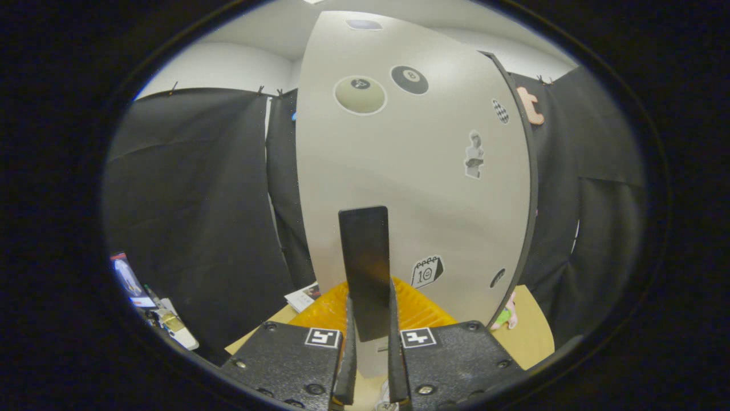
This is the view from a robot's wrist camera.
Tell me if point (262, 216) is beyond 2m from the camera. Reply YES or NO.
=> NO
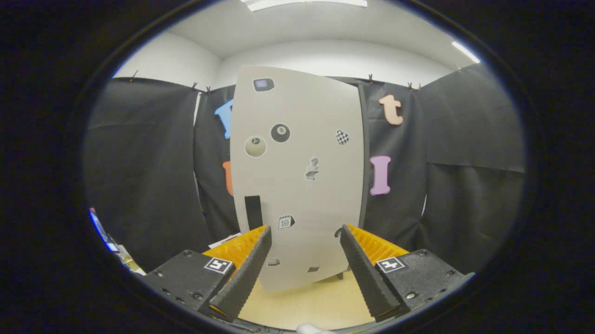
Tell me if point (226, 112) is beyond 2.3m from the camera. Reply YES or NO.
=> NO
